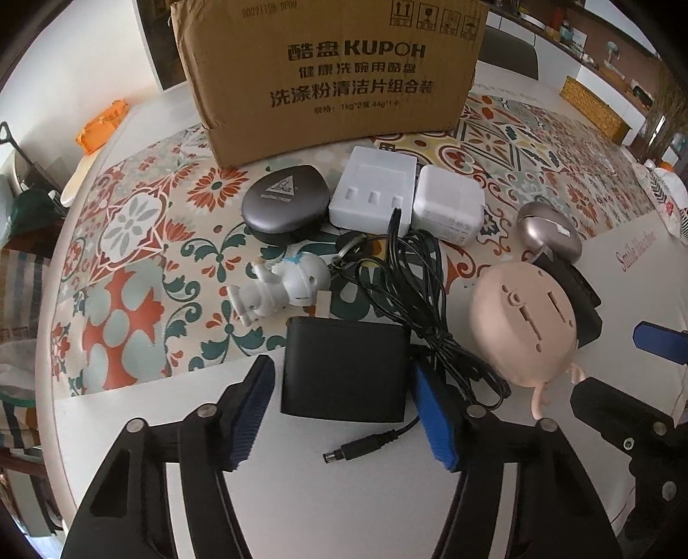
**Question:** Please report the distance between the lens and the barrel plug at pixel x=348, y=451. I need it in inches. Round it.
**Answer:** 4 inches

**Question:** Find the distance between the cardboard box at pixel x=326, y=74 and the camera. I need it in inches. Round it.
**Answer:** 5 inches

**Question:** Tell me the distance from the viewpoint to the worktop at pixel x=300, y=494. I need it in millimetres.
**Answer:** 100 millimetres

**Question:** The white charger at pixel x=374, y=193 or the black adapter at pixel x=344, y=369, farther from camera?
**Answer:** the white charger

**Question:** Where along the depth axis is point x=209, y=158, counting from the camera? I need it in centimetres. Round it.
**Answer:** 20 centimetres

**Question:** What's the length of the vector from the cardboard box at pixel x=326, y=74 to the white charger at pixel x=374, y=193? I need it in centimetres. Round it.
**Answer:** 10 centimetres

